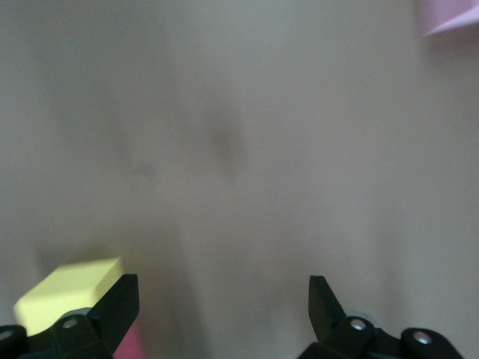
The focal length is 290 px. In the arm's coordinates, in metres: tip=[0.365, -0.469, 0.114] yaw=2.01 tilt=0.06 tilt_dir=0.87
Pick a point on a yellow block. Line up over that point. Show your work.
Yellow block: pixel (75, 286)
Spot straight below the gripper: (228, 227)
Error right in the picture ~ -0.130 m
Error up in the picture ~ -0.035 m
Picture right, in the arm's axes = (cos(yaw), sin(yaw)) = (cos(2.01), sin(2.01)) = (-0.425, 0.905)
Picture up, in the arm's axes = (-sin(yaw), cos(yaw)) = (-0.905, -0.425)
Move = error right * picture right + error up * picture up = -0.130 * (-0.425, 0.905) + (-0.035) * (-0.905, -0.425) = (0.087, -0.103) m
Goal = tip + move = (0.365, -0.469) + (0.087, -0.103) = (0.452, -0.572) m
Length of the move = sqrt(0.087**2 + (-0.103)**2) = 0.135 m
Lined up already (within 0.02 m)? 0.135 >= 0.02, so no
